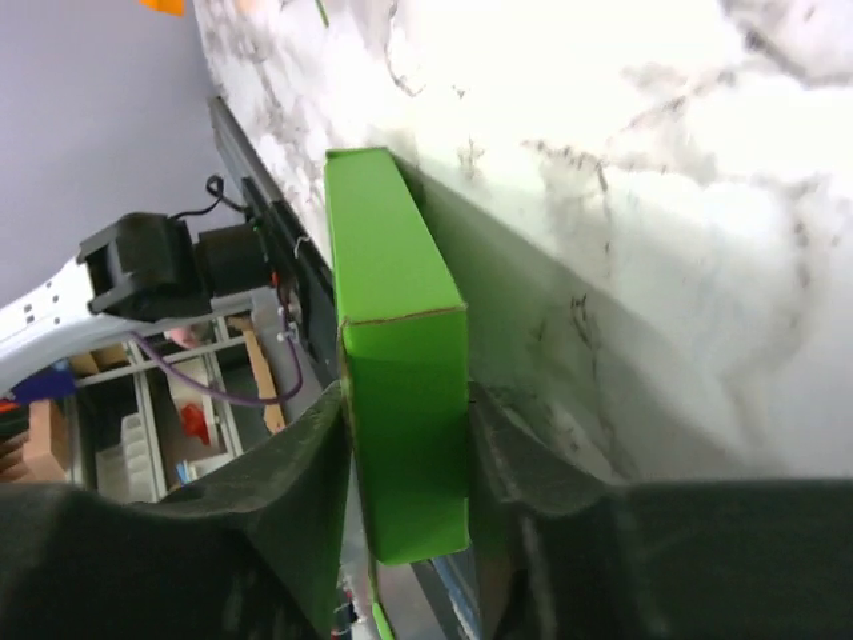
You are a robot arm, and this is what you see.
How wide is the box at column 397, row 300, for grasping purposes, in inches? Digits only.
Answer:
1.0
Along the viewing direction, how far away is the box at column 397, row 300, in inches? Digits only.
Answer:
4.3
